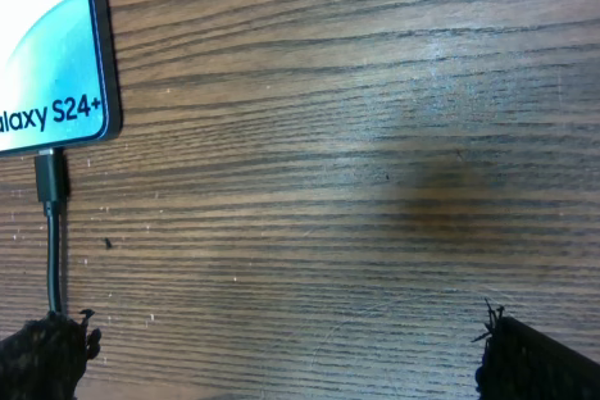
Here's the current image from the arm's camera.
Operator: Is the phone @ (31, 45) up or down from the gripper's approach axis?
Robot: up
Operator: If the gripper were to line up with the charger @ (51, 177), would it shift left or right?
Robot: left
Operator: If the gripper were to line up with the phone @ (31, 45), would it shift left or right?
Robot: left
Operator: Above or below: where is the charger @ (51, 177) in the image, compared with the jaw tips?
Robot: above
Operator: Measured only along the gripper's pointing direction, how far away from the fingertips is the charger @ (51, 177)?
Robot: ~8.7 cm
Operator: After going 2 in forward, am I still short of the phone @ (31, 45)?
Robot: yes
